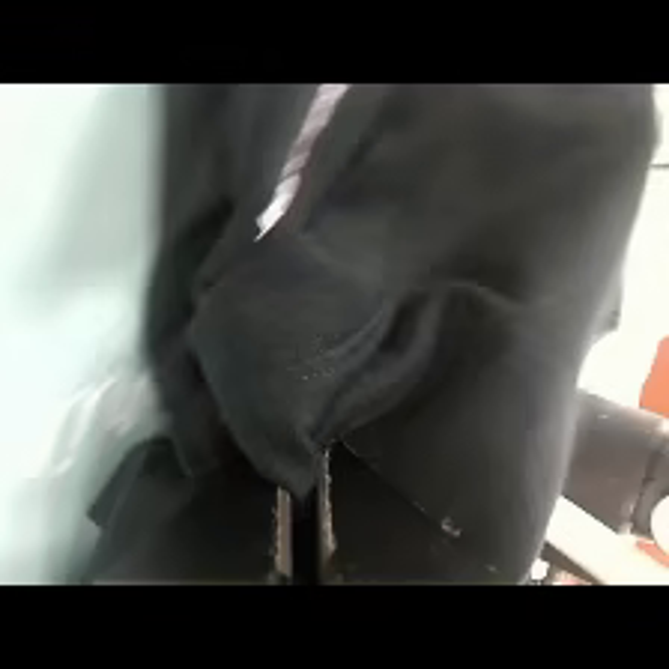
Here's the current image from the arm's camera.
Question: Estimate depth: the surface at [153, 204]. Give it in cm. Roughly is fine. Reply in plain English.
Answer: The distance between the lens and the surface at [153, 204] is 18 cm.

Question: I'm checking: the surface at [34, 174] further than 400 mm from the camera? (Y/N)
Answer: N

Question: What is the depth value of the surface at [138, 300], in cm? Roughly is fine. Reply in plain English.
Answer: The surface at [138, 300] lies at roughly 19 cm from the camera.

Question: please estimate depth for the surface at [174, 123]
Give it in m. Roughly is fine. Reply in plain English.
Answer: The camera sees the surface at [174, 123] at a depth of 0.18 m.

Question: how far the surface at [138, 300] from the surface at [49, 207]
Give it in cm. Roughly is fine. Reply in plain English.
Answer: The surface at [138, 300] and the surface at [49, 207] sit about 4 cm from each other.

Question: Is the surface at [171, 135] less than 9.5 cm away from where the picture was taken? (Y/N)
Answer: N

